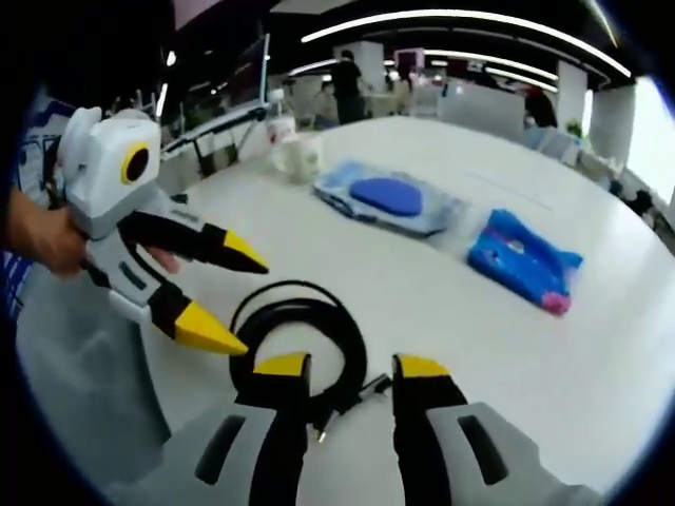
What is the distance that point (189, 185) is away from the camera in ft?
4.501

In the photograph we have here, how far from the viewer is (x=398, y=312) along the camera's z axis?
176mm

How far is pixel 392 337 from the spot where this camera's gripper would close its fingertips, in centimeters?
4.0

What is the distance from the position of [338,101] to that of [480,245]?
355.2 centimetres

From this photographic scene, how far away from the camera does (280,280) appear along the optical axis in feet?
0.694

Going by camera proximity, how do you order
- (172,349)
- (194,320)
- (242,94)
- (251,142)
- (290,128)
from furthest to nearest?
(251,142) → (242,94) → (290,128) → (172,349) → (194,320)

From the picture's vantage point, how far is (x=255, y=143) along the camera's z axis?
1.662m

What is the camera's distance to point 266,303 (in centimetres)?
19.2

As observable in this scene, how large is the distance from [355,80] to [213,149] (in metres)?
2.430

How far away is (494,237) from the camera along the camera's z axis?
0.668ft

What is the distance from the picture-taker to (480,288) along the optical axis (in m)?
0.183

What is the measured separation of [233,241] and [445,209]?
234 mm

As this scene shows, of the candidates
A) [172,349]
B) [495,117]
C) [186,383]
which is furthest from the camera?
[495,117]

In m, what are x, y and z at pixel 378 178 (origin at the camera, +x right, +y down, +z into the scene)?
(0.048, -0.120, 0.329)

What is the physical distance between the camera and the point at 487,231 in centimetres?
20.6

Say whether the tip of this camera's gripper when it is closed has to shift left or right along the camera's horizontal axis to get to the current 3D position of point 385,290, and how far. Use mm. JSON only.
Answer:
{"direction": "right", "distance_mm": 22}

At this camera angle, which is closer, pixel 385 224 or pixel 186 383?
pixel 186 383

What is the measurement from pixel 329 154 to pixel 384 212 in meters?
0.296

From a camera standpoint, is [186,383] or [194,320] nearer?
[194,320]

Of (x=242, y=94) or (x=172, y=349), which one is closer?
(x=172, y=349)

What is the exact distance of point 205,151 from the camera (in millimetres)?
1343

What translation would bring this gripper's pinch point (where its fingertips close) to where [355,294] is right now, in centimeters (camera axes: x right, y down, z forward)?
(-0.4, -2.2, 6.6)

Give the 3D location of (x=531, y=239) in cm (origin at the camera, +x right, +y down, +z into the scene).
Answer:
(19.9, -1.8, 18.1)

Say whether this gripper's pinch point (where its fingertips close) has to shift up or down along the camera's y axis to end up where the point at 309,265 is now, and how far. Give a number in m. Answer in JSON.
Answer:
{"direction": "up", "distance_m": 0.047}

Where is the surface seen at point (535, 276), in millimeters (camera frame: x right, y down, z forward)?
(190, 20, 166)

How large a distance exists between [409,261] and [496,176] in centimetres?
33.8
